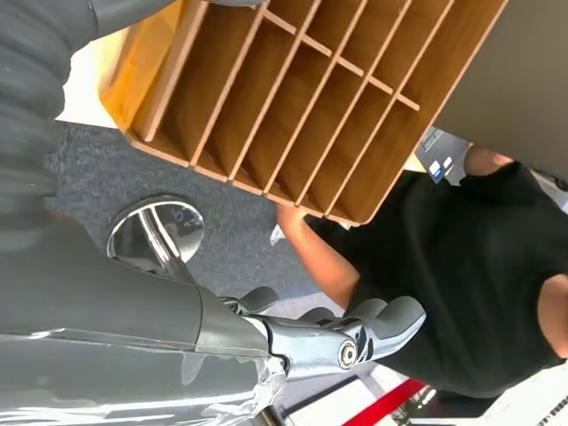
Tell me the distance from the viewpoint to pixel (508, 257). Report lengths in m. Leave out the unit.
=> 0.663
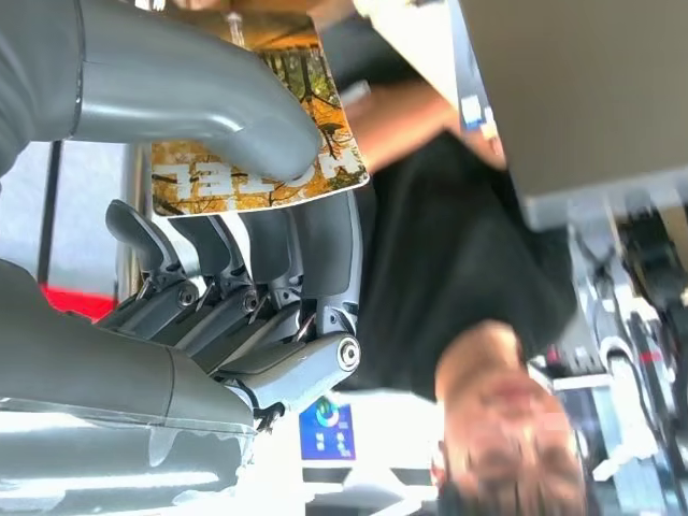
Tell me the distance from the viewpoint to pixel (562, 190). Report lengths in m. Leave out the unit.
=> 0.174
